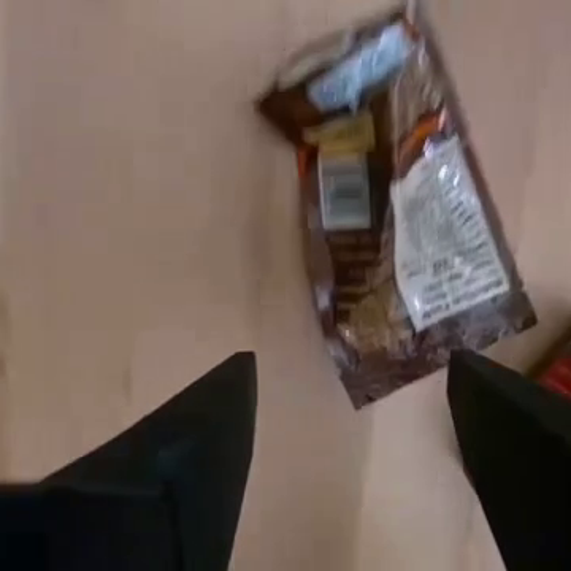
Question: How much reach is still needed along the approach axis to get level with the brown packet located at (398, 206)?
Answer: The brown packet located at (398, 206) is 78 millimetres ahead.

Question: lateral delta fingertips to the brown packet located at (398, 206)
Answer: Should be 21 millimetres right.

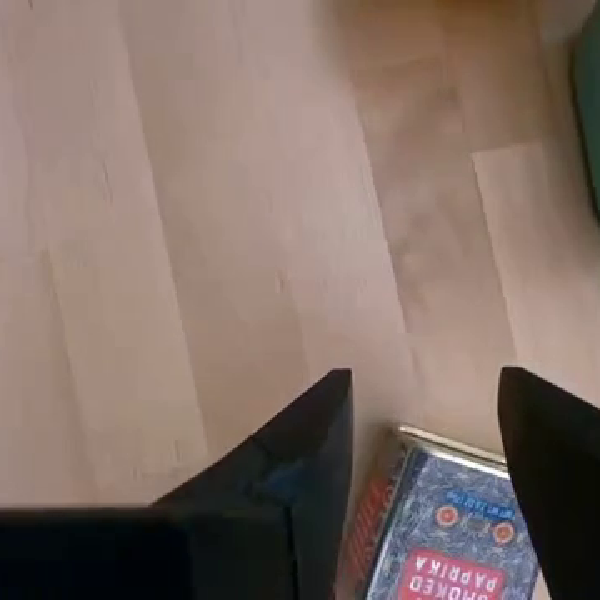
Question: How much reach is still needed along the approach axis to get level with the red rectangular box located at (447, 539)?
Answer: The red rectangular box located at (447, 539) is 53 millimetres ahead.

Question: lateral delta fingertips to the red rectangular box located at (447, 539)
Answer: Should be 15 millimetres right.

